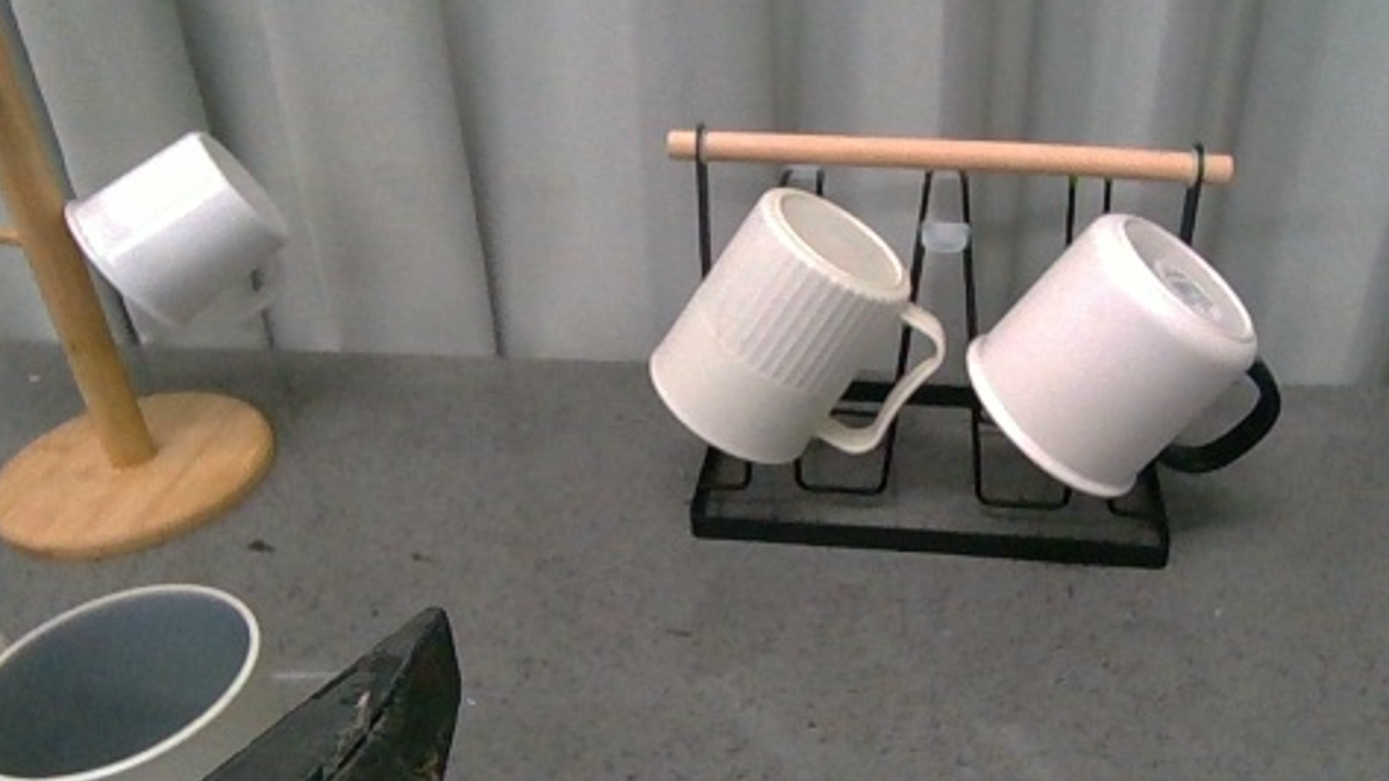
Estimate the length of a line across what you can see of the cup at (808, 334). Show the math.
Real span ≈ 11.3 cm
Opposite edges: (721, 449), (880, 242)
Span in the image = sqrt((880 - 721)^2 + (449 - 242)^2) = 261 px
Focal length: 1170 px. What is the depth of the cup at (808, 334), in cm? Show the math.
Distance from the camera = focal length * real span / span in the image = 1170 * 11.3 / 261 = 50.7 cm
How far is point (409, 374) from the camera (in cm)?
68.7
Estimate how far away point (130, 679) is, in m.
0.382
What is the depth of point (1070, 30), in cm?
62.3
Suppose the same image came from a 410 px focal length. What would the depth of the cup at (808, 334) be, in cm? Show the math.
Distance from the camera = focal length * real span / span in the image = 410 * 11.3 / 261 = 17.8 cm
